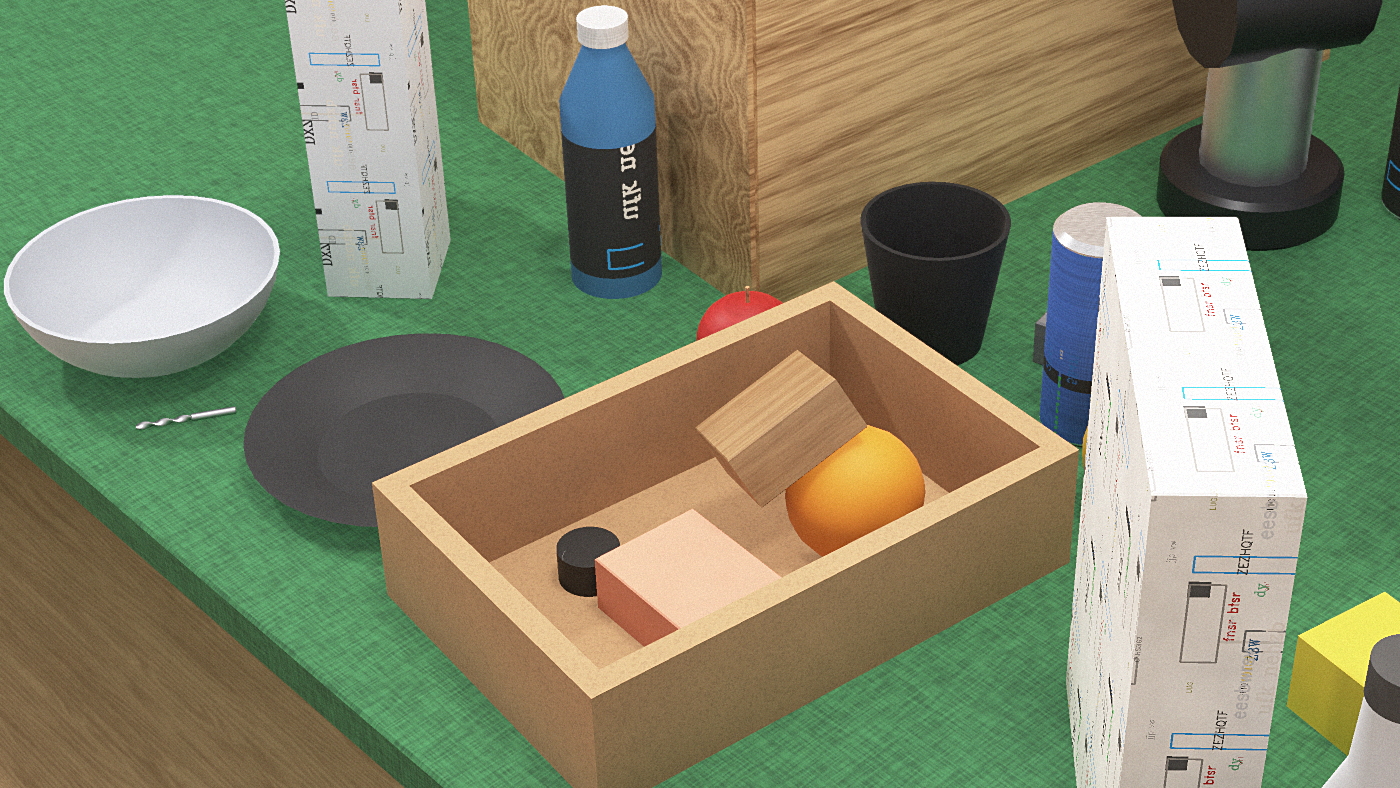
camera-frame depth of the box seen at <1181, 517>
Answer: The depth is 0.85 m.
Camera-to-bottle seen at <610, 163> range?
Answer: It's 1.39 m away.
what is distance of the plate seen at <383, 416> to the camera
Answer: It's roughly 1.35 m from the lens.
